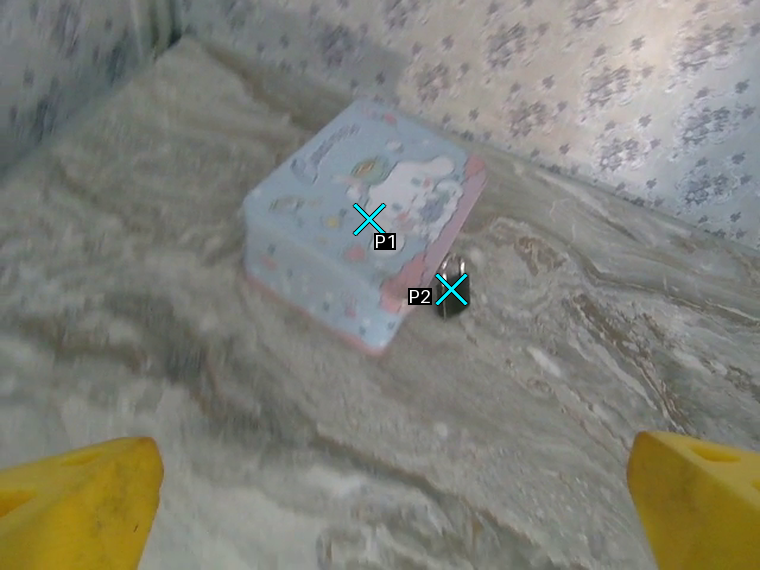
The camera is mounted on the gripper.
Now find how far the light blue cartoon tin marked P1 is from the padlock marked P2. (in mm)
Around 95 mm.
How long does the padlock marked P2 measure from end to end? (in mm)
Probably 50 mm.
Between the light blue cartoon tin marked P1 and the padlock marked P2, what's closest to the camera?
The light blue cartoon tin.
